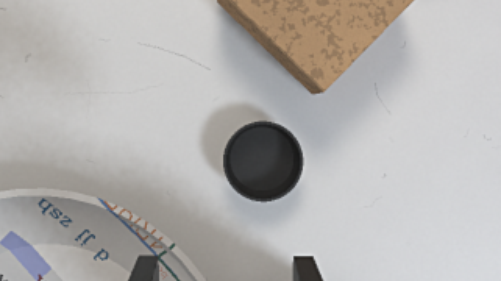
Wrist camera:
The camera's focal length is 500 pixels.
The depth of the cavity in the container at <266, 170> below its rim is 1.2 cm.
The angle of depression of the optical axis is 86°.
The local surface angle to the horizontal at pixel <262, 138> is 0°.
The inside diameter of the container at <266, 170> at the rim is 3.5 cm.
